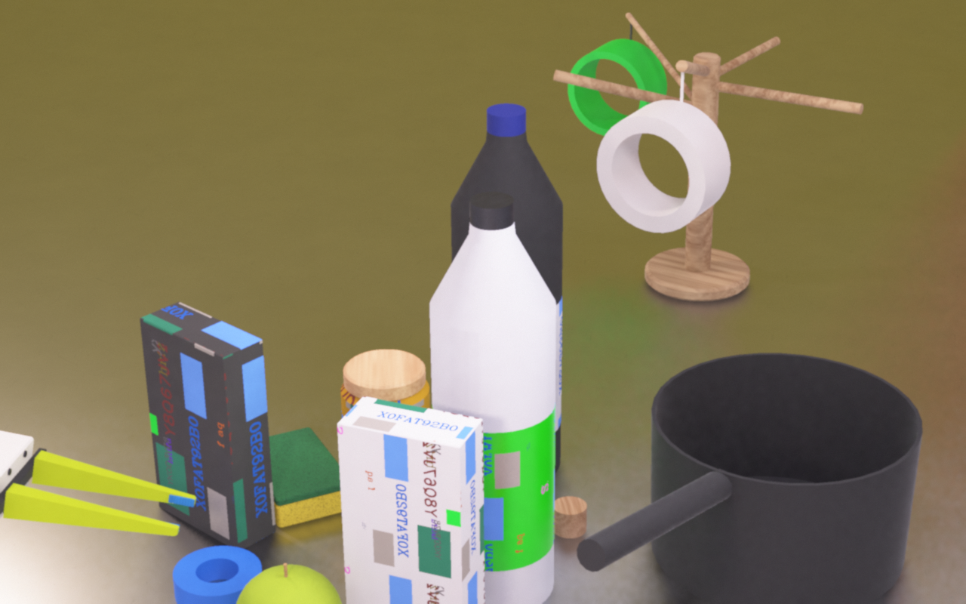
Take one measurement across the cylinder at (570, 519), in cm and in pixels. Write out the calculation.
True span: about 3.2 cm
Endpoints: (570, 538), (571, 497)
Span in pixels = sqrt((571 - 570)^2 + (538 - 497)^2) = 41 px
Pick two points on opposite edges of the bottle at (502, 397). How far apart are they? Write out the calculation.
True span: about 8.6 cm
Endpoints: (432, 397), (555, 397)
Span in pixels = 555 - 432 = 123 px
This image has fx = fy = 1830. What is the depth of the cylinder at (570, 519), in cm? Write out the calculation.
Depth = focal length * true span / span in pixels = 1830 * 3.2 / 41 = 142.8 cm
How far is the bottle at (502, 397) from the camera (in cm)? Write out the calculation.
Depth = focal length * true span / span in pixels = 1830 * 8.6 / 123 = 128.0 cm
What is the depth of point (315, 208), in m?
2.019
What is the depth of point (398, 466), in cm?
121.7
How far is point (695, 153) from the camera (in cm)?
154.3
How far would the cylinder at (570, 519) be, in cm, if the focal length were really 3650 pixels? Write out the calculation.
Depth = focal length * true span / span in pixels = 3650 * 3.2 / 41 = 284.9 cm
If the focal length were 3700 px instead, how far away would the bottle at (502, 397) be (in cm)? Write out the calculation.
Depth = focal length * true span / span in pixels = 3700 * 8.6 / 123 = 258.7 cm
